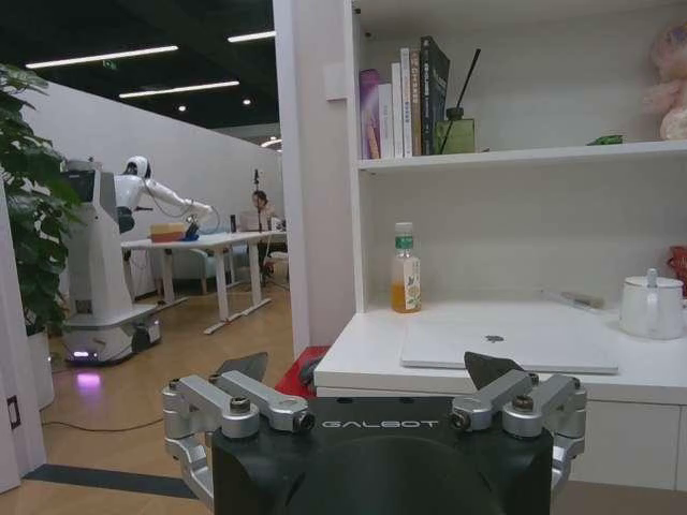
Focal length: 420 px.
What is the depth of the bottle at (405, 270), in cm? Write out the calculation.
True span ≈ 20.1 cm
Edges: (405, 222), (405, 312)
Apparent span = 312 − 222 = 90 px
Distance from the camera = focal length × true span / apparent span = 420 × 20.1 / 90 = 93.8 cm
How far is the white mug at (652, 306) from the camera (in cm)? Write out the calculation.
True span ≈ 12.3 cm
Edges: (652, 268), (652, 338)
Apparent span = 338 − 268 = 70 px
Distance from the camera = focal length × true span / apparent span = 420 × 12.3 / 70 = 73.8 cm
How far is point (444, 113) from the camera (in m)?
1.07
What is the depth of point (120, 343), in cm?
281.0
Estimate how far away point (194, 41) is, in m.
6.39
